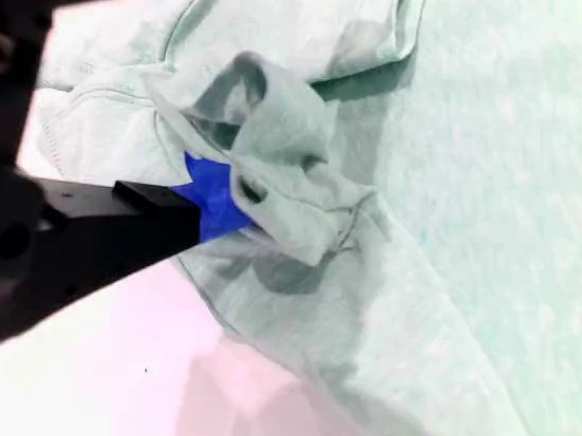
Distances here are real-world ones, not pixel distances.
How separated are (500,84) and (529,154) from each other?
2.3cm

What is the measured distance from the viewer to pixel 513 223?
109 millimetres

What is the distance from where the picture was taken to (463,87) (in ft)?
0.407

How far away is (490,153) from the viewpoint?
0.116 m

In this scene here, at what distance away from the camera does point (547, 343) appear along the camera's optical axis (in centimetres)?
9.8

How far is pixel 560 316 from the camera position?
0.099 meters

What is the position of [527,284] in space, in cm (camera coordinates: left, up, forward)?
(-6.0, -1.7, 10.4)

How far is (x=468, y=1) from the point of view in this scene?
12.7 cm

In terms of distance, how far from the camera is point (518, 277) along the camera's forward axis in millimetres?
106

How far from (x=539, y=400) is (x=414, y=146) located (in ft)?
0.246

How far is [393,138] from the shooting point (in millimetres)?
131

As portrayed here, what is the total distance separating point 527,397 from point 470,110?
0.079 m

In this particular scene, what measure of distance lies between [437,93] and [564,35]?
0.117 ft

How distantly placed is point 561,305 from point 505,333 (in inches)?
0.58

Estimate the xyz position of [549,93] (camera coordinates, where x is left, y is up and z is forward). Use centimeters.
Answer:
(-7.1, 3.4, 11.1)

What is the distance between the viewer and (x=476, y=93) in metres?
0.121

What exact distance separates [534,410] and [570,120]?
0.241ft

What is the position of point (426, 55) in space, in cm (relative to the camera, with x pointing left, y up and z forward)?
(-4.4, 5.3, 13.3)
